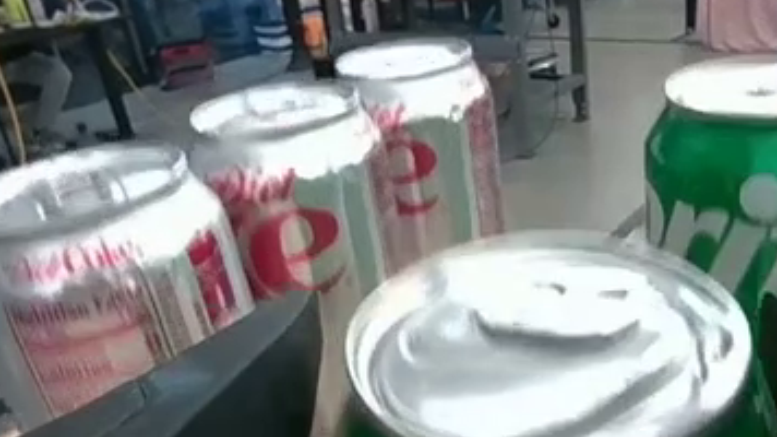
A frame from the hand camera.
If you rotated the image a full 360 degrees, which side of the Coke can at (284, 154) would the placed can at (769, 147) be on, right or left?
right
Swinging the camera right or left: which one points it more away from the placed can at (769, 147)?
left
